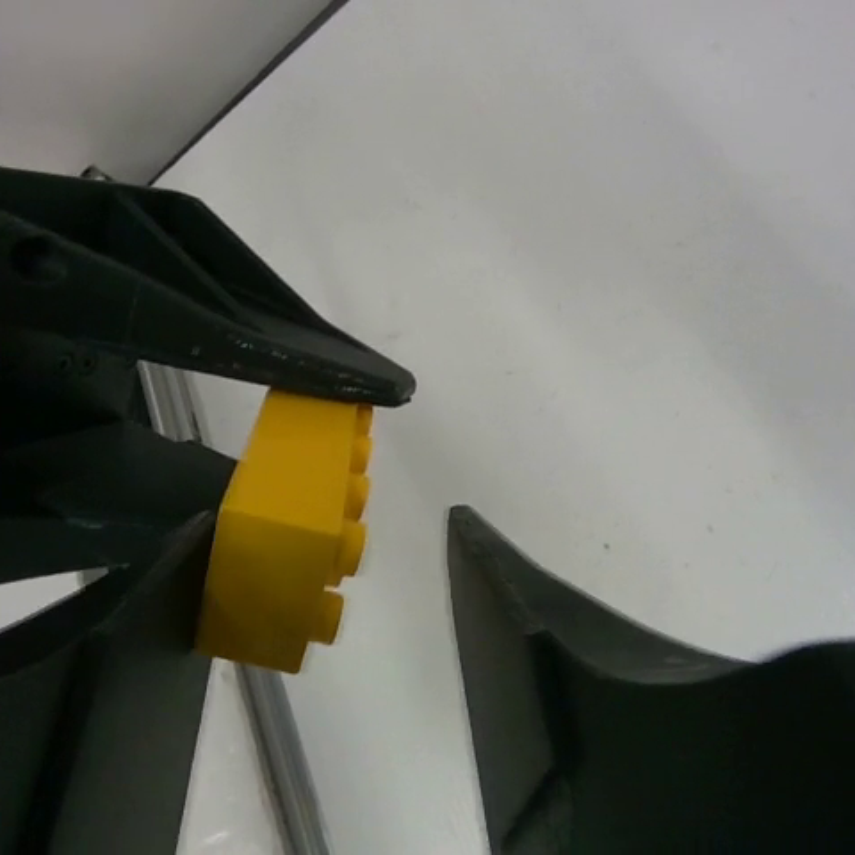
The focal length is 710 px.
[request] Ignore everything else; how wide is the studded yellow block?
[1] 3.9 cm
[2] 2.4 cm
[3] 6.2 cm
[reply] 2
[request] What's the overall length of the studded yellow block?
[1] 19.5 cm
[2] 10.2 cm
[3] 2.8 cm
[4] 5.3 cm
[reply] 4
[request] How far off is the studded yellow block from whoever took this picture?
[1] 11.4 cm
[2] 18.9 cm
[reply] 1
